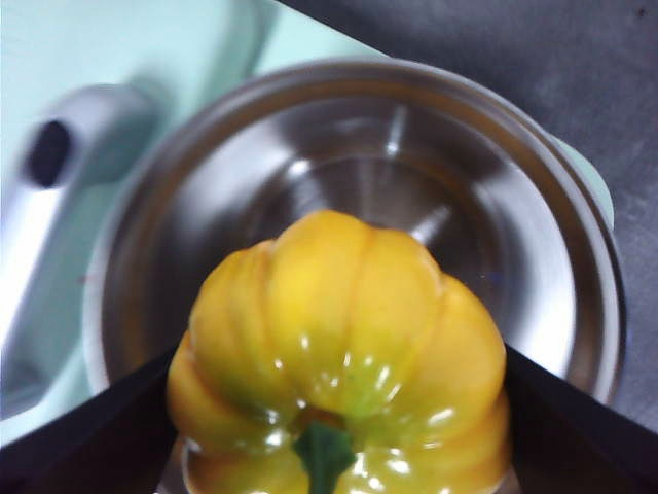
> Which lies at a shorter distance from the camera: pixel 616,362 or pixel 49,162?
Pixel 616,362.
> How far is pixel 595,99 to pixel 144,287, in inches?
About 9.4in.
> What's the distance to pixel 595,99 from the camera position, in inches?
About 9.7in.
> Work out which of pixel 144,287 and pixel 345,285 is closer to the camera.
Pixel 345,285.
> Determine the distance from pixel 616,362 to pixel 49,162. I need it in inches.
About 7.1in.
> Next, the distance between pixel 114,179 and pixel 345,285. I need it in inches.
About 4.8in.
> Depth reading at pixel 39,338, in inches?
About 7.5in.
> Where along the depth axis is pixel 114,179, counting from the camera, in inches?
About 6.8in.
